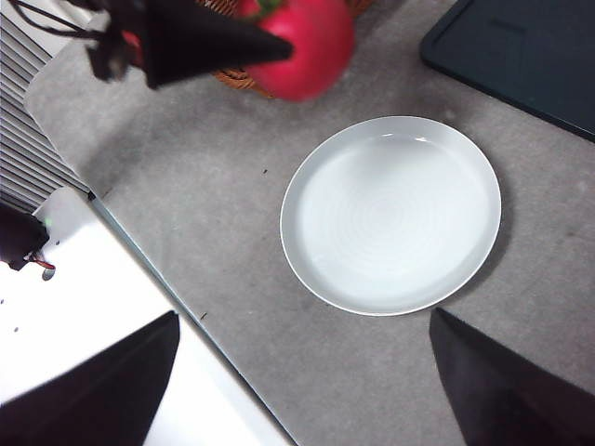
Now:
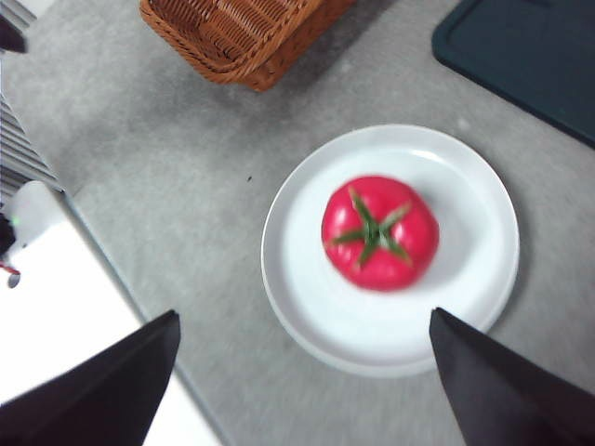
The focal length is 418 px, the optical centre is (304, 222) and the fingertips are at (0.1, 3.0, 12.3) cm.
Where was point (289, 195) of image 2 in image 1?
[301, 182]
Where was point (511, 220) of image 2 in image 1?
[495, 188]
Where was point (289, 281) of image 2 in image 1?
[306, 253]
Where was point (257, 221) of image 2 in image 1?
[274, 206]
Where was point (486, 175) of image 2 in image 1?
[472, 151]
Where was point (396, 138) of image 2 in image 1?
[392, 129]
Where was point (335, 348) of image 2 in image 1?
[350, 305]
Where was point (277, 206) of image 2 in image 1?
[291, 193]
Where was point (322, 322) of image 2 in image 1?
[337, 285]
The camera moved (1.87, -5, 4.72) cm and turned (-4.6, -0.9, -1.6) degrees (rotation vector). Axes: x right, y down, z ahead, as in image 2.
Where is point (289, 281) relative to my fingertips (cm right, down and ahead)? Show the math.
Same point in image 1: (306, 253)
Lens distortion: small
With the camera's turn undone = (306, 253) rotated by (4.6, 0.9, 1.6) degrees = (312, 220)
Shift in y = 220 − 281 = -61 px
Pixels from centre = 220 − 222 = -2 px
Depth = (focal length × move down − pixels from centre × move ahead) ÷ shift = (418 × (-5) − (-2) × 4.72) ÷ (-61) = (-2090 − (-9.44)) ÷ (-61) = -2080.56 ÷ (-61) = 34.1 cm
Right of the camera = (x − centre x) × depth ÷ focal length = (289 − 304) × 34.1 ÷ 418 = -1.2 cm
Down from the camera = (y − centre y) × depth ÷ focal length = (281 − 222) × 34.1 ÷ 418 = 4.8 cm
Offset = (right, down, depth) − fingertips = (-1.2, 4.8, 34.1) − (0.1, 3.0, 12.3) = (-1.3, 1.8, 21.8) cm
Between the fingers? no
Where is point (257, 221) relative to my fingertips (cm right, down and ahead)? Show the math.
Same point in image 1: (274, 206)
Lens distortion: small
With the camera's turn undone = (274, 206) rotated by (4.6, 0.9, 1.6) degrees = (281, 172)
Shift in y = 172 − 221 = -49 px
Pixels from centre = 172 − 222 = -50 px
Depth = (focal length × move down − pixels from centre × move ahead) ÷ shift = (418 × (-5) − (-50) × 4.72) ÷ (-49) = (-2090 − (-236)) ÷ (-49) = -1854 ÷ (-49) = 37.8 cm
Right of the camera = (x − centre x) × depth ÷ focal length = (257 − 304) × 37.8 ÷ 418 = -4.3 cm
Down from the camera = (y − centre y) × depth ÷ focal length = (221 − 222) × 37.8 ÷ 418 = -0.1 cm
Offset = (right, down, depth) − fingertips = (-4.3, -0.1, 37.8) − (0.1, 3.0, 12.3) = (-4.4, -3.1, 25.5) cm
Between the fingers? no
